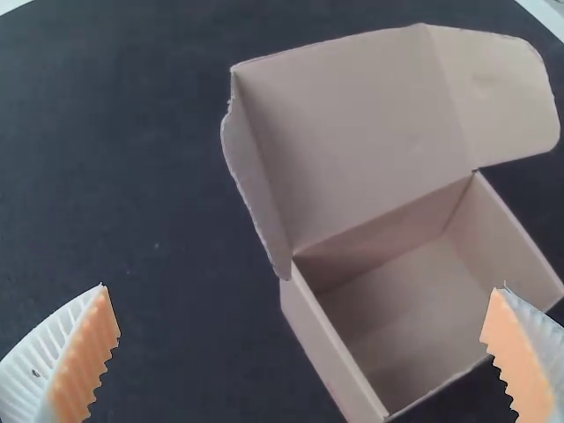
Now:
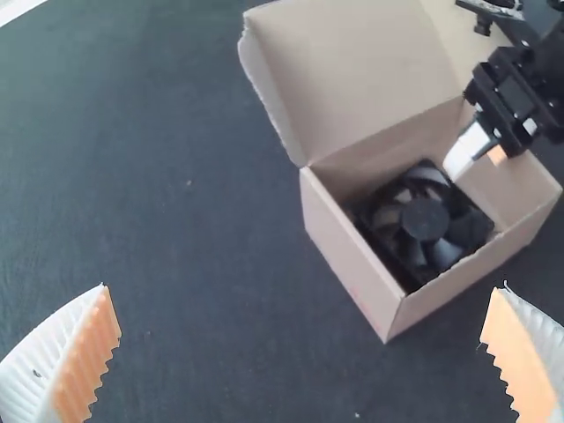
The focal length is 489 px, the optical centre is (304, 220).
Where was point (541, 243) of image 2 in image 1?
hidden
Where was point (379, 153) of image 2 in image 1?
[371, 237]
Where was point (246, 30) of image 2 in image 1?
[232, 99]
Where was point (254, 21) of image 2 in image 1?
[242, 79]
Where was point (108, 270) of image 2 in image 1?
hidden
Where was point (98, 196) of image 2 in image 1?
[58, 247]
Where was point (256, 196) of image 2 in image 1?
[229, 268]
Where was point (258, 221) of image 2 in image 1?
[230, 297]
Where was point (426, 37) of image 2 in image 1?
[437, 106]
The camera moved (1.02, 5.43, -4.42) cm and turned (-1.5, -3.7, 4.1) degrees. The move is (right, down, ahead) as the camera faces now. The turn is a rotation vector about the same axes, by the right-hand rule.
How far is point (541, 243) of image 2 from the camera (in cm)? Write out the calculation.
In image 1: hidden, so can't triangulate
Estimated depth ~ 41.6 cm
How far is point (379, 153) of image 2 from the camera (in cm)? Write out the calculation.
In image 1: (371, 237)
Lens distortion: small
Corrected for the turn = (371, 237) rotated by (1.5, 3.7, -4.1) degrees = (404, 218)
Parallax in y = 218 - 153 = 65 px
Pixels from centre = 218 - 220 = -2 px
Depth = (focal length * move down - pixels from centre * move ahead) / parallax = (489 * 5.43 - (-2) * (-4.42)) / 65 = (2655.27 - 8.84) / 65 = 2646.43 / 65 = 40.7 cm
